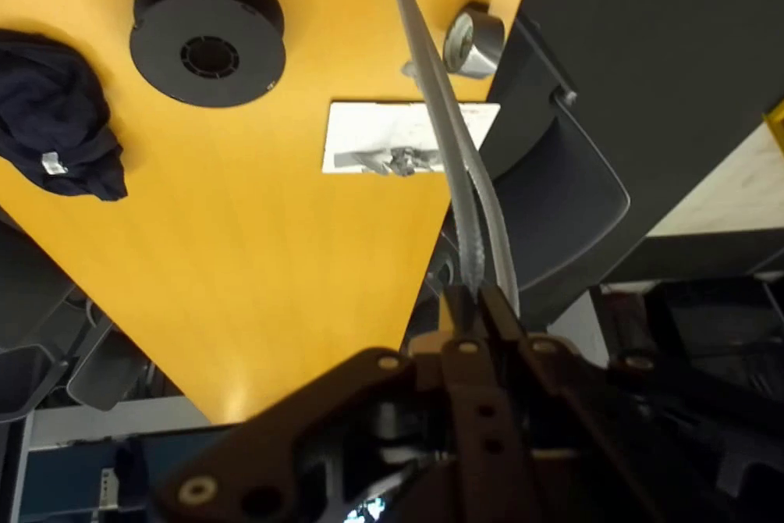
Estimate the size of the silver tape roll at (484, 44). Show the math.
True span ≈ 9.1 cm
Edge pixels: (466, 76), (482, 10)
Apparent span = √((482 - 466)² + (76 - 10)²) = 68 px
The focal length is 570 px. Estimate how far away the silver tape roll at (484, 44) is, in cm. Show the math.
Depth = focal length · true span / apparent span = 570 · 9.1 / 68 = 76.3 cm
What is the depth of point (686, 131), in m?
2.868
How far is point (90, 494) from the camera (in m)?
4.053
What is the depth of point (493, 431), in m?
0.092
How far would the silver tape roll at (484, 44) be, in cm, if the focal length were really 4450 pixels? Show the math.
Depth = focal length · true span / apparent span = 4450 · 9.1 / 68 = 595.5 cm
